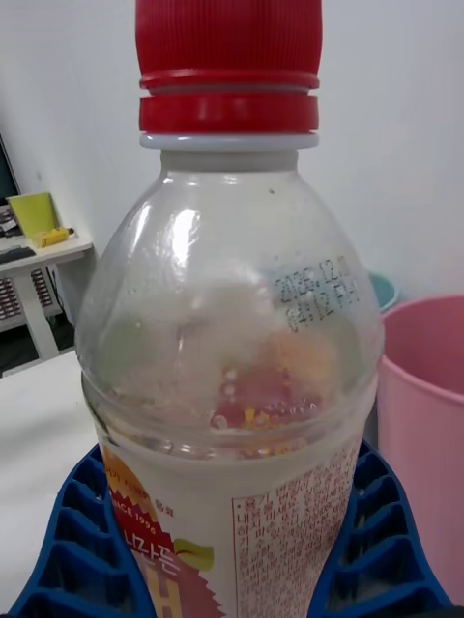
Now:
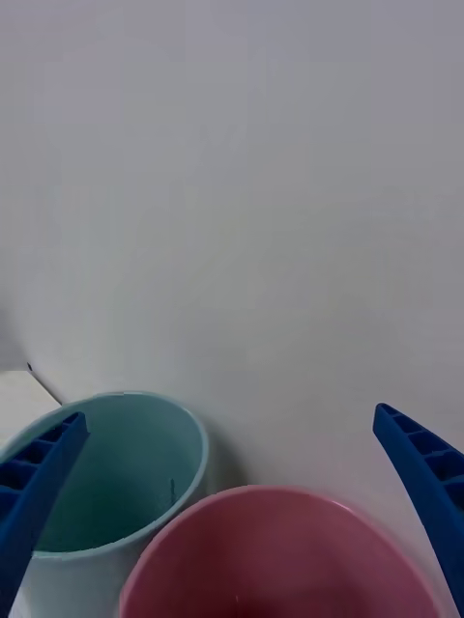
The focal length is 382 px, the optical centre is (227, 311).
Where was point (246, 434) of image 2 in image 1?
[420, 284]
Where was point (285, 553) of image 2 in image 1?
out of view
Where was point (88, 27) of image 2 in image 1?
out of view
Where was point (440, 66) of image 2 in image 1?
out of view
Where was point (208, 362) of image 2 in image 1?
[382, 231]
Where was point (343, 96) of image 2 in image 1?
out of view
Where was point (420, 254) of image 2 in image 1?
out of view
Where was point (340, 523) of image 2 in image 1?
out of view
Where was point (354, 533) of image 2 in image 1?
out of view
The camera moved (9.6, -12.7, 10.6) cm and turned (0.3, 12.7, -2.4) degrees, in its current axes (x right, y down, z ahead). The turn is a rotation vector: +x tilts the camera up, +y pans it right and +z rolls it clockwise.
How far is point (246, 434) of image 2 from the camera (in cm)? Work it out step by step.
Same point in image 1: (420, 284)
Lens distortion: small
Without the rotation = (420, 284) rotated by (-0.3, -12.7, 2.4) degrees = (324, 294)
Disparity in y = 294 - 434 = -140 px
Pixels from centre = 294 - 311 = -17 px
Depth = (focal length * move down - pixels from centre * move ahead) / disparity = (382 * (-12.7) - (-17) * 10.6) / (-140) = (-4851.4 - (-180.2)) / (-140) = -4671.2 / (-140) = 33.4 cm
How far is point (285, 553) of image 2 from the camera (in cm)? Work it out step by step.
Same point in image 1: out of view, so can't triangulate
Estimated depth ≈ 26.4 cm
